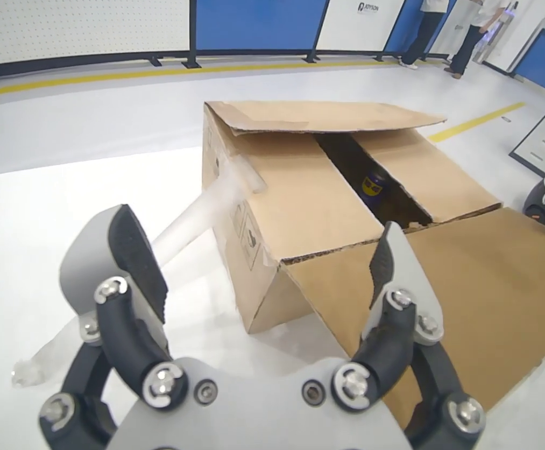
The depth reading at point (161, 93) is 179 cm.
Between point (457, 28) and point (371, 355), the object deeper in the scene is point (457, 28).
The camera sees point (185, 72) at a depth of 209 cm.
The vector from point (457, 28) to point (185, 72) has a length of 459 cm.
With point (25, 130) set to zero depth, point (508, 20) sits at 312 cm.
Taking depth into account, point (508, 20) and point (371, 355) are 739 cm apart.
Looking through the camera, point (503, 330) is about 19 cm away.
